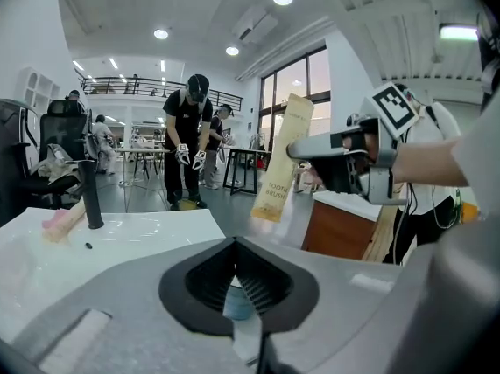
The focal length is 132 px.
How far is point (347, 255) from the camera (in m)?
0.570
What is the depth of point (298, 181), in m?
2.825
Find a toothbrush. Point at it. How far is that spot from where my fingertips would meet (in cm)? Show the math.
Where the fingertips would meet: pixel (247, 233), depth ≈ 11.0 cm
Toothbrush: pixel (280, 161), depth ≈ 19.3 cm
Forward = object depth - fingertip depth = 19.3 - 11.0 = 8.3 cm
Right of the fingertips ≈ 5.6 cm
Down from the fingertips ≈ -7.2 cm
Straight-line distance = √(forward² + right² + down²) = √(8.3² + 5.6² + (-7.2)²) = 12.3 cm
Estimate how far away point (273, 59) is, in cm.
422.3
